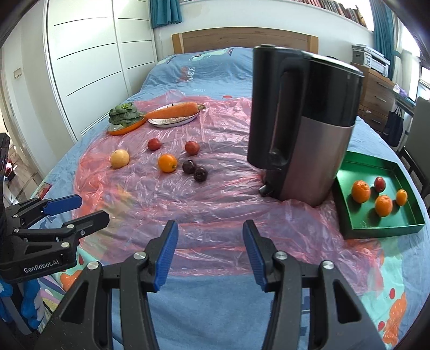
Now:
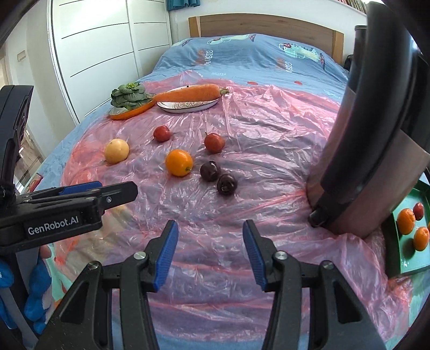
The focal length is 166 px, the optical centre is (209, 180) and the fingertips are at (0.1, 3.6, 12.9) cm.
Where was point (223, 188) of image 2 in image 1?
[197, 176]
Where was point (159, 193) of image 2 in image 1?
[154, 184]
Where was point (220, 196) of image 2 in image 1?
[196, 182]
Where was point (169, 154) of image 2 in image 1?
[160, 158]
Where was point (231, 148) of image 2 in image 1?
[205, 150]
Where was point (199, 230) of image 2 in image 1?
[182, 204]
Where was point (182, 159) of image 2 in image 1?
[170, 160]
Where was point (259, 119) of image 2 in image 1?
[227, 127]
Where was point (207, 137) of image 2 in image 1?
[187, 144]
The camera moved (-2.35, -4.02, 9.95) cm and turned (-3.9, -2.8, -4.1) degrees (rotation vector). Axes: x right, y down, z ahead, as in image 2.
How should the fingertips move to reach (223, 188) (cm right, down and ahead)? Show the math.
Match in image 1: (197, 176)
Lens distortion: small
With the camera's turn undone = (197, 176) rotated by (3.9, 2.8, 4.1) degrees = (206, 164)
Parallax in y = 164 - 188 = -24 px
Pixels from centre = 164 - 180 = -16 px
Depth = (focal length * move down - pixels from centre * move ahead) / parallax = (166 * (-4.02) - (-16) * 9.95) / (-24) = (-667.32 - (-159.2)) / (-24) = -508.12 / (-24) = 21.2 cm
Right of the camera = (x - centre x) * depth / focal length = (223 - 209) * 21.2 / 166 = 1.8 cm
Down from the camera = (y - centre y) * depth / focal length = (188 - 180) * 21.2 / 166 = 1.0 cm
From the fingertips = (right, down, depth) - fingertips = (1.8, 1.0, 21.2) - (0.1, 3.6, 12.9) = (1.7, -2.6, 8.3) cm
Would the fingertips close on that exact spot? no
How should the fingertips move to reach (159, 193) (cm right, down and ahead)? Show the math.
Match in image 1: (154, 184)
Lens distortion: small
With the camera's turn undone = (154, 184) rotated by (3.9, 2.8, 4.1) degrees = (163, 169)
Parallax in y = 169 - 193 = -24 px
Pixels from centre = 169 - 180 = -11 px
Depth = (focal length * move down - pixels from centre * move ahead) / parallax = (166 * (-4.02) - (-11) * 9.95) / (-24) = (-667.32 - (-109.45)) / (-24) = -557.87 / (-24) = 23.2 cm
Right of the camera ≈ -7.3 cm
Down from the camera ≈ 1.8 cm
From the fingertips = (right, down, depth) - fingertips = (-7.3, 1.8, 23.2) - (0.1, 3.6, 12.9) = (-7.4, -1.8, 10.3) cm
Would the fingertips close on that exact spot? no
